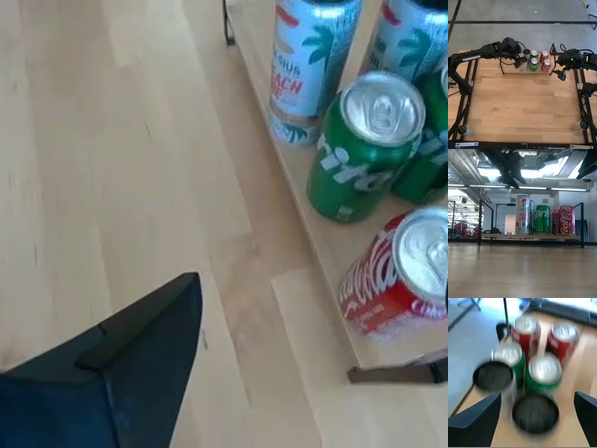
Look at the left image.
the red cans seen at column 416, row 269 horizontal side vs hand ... right
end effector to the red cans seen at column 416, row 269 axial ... 98 millimetres
